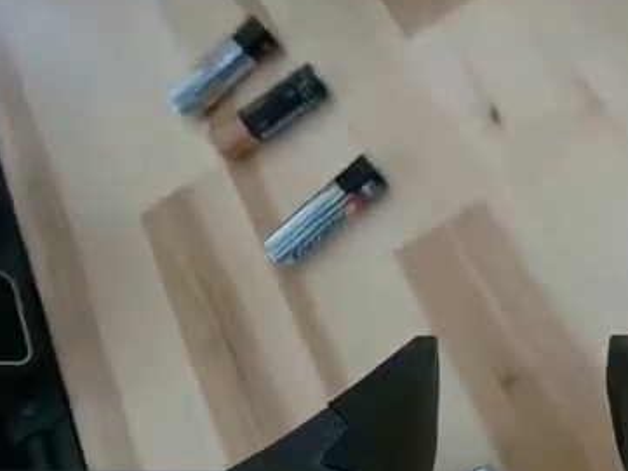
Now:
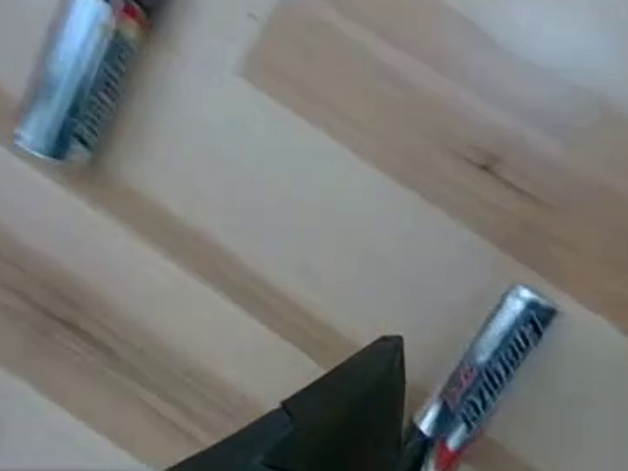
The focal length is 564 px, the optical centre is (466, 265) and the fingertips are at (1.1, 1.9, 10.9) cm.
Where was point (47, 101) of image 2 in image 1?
[288, 228]
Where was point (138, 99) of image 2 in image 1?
[334, 244]
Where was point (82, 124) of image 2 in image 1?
[299, 245]
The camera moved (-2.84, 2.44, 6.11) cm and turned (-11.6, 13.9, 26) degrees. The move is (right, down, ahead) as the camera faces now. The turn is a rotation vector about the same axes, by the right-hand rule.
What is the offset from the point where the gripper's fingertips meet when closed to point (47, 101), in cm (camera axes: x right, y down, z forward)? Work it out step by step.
Match in image 1: (288, 228)
Lens distortion: small
Corrected for the turn = (288, 228) rotated by (11.6, -13.9, -26) degrees = (95, 231)
Parallax in y = 231 − 101 = 130 px
Pixels from centre = 231 − 265 = -34 px
Depth = (focal length × move down − pixels from centre × move ahead) ÷ parallax = (564 × 2.44 − (-34) × 6.11) ÷ 130 = (1376.16 − (-207.74)) ÷ 130 = 1583.9 ÷ 130 = 12.2 cm
Right of the camera = (x − centre x) × depth ÷ focal length = (47 − 466) × 12.2 ÷ 564 = -9.1 cm
Down from the camera = (y − centre y) × depth ÷ focal length = (101 − 265) × 12.2 ÷ 564 = -3.5 cm
From the fingertips = (right, down, depth) − fingertips = (-9.1, -3.5, 12.2) − (1.1, 1.9, 10.9) = (-10.2, -5.4, 1.3) cm
Between the fingers? no
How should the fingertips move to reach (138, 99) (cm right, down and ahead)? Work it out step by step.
Match in image 1: (334, 244)
Lens distortion: small
Corrected for the turn = (334, 244) rotated by (11.6, -13.9, -26) degrees = (156, 224)
Parallax in y = 224 − 99 = 125 px
Pixels from centre = 224 − 265 = -41 px
Depth = (focal length × move down − pixels from centre × move ahead) ÷ parallax = (564 × 2.44 − (-41) × 6.11) ÷ 125 = (1376.16 − (-250.51)) ÷ 125 = 1626.67 ÷ 125 = 13.0 cm
Right of the camera = (x − centre x) × depth ÷ focal length = (138 − 466) × 13.0 ÷ 564 = -7.6 cm
Down from the camera = (y − centre y) × depth ÷ focal length = (99 − 265) × 13.0 ÷ 564 = -3.8 cm
From the fingertips = (right, down, depth) − fingertips = (-7.6, -3.8, 13.0) − (1.1, 1.9, 10.9) = (-8.7, -5.7, 2.1) cm
Between the fingers? no
